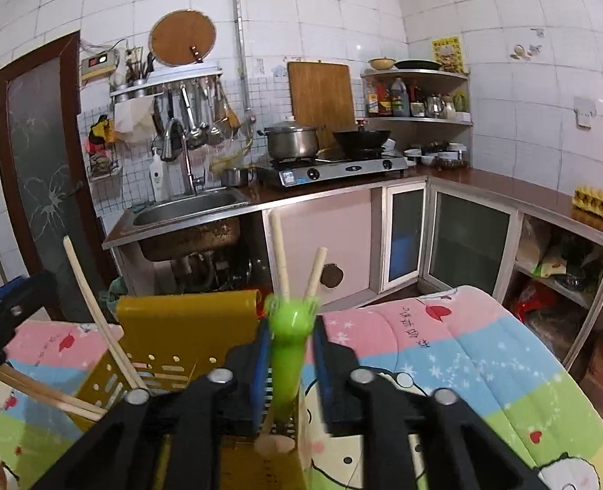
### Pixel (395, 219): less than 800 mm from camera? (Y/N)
N

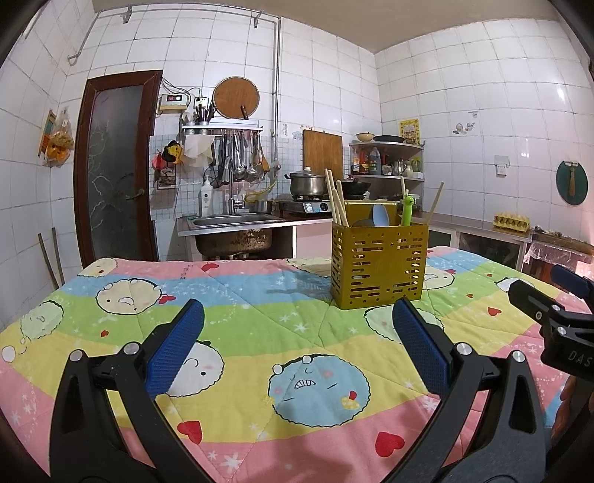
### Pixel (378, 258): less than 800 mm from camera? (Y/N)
Y

